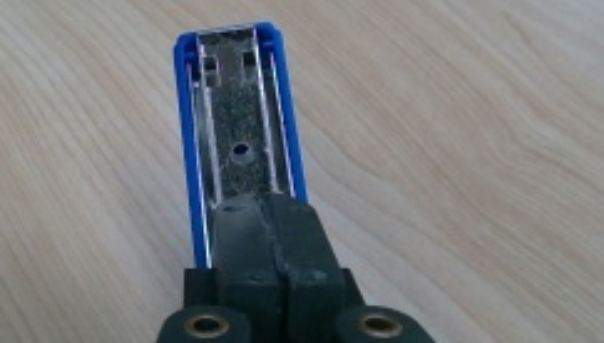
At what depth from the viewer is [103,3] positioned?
0.772ft

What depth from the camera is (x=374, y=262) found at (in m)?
0.167

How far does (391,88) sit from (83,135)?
0.379 ft

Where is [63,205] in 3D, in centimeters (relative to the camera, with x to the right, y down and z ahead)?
(-8.0, 1.1, 17.2)

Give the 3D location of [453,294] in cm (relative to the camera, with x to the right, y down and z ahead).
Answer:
(4.3, 3.6, 16.3)

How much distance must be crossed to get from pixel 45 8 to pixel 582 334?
23.6 centimetres

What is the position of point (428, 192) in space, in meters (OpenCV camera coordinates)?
(0.040, 0.007, 0.184)

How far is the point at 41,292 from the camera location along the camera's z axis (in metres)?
0.153

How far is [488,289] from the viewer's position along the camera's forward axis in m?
0.164

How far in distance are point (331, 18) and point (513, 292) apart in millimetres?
130

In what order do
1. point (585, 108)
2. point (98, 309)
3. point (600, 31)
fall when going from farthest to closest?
point (600, 31) > point (585, 108) > point (98, 309)

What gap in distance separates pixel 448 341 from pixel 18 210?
141 mm

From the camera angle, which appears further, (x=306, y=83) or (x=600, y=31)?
(x=600, y=31)

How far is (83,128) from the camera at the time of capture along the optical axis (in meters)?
0.192

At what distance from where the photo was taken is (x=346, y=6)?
0.238 m

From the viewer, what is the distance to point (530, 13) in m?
0.240

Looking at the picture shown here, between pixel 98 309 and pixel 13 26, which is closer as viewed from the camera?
pixel 98 309

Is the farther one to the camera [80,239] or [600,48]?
[600,48]

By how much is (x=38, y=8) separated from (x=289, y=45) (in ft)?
0.376

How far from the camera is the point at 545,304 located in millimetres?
163

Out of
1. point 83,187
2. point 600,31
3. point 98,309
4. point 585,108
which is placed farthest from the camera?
point 600,31

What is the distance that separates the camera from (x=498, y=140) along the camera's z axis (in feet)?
0.651

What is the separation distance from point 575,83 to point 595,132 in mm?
24
